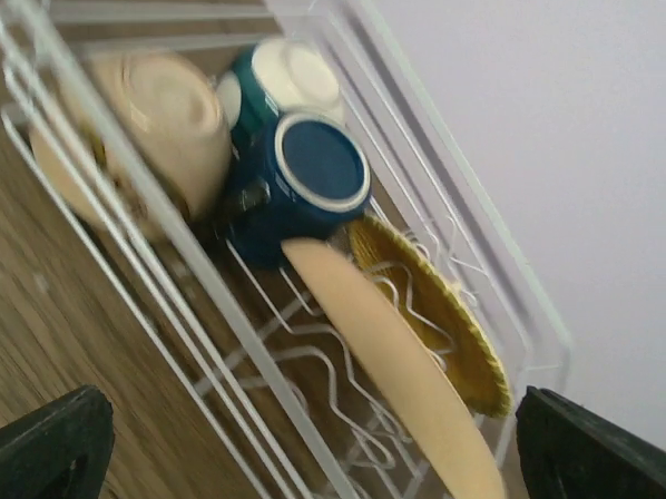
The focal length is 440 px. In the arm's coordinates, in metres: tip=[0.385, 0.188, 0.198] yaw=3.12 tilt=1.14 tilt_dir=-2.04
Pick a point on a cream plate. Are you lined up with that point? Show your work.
Cream plate: pixel (399, 358)
Spot straight below the gripper: (58, 460)
Gap right in the image: about 0.076 m
Gap up in the image: about 0.036 m
Image right, in the arm's axes = (cos(yaw), sin(yaw)) = (cos(3.12), sin(3.12)) = (-1.000, 0.022)
Image up, in the arm's axes = (-sin(yaw), cos(yaw)) = (-0.022, -1.000)
Move = gap right * image right + gap up * image up = 0.076 * (-1.000, 0.022) + 0.036 * (-0.022, -1.000) = (-0.077, -0.034) m
Goal = tip + move = (0.385, 0.188) + (-0.077, -0.034) = (0.308, 0.154) m
Distance to move = sqrt((-0.077)^2 + (-0.034)^2) = 0.084 m
Lined up (within 0.02 m)? 0.084 >= 0.02, so no
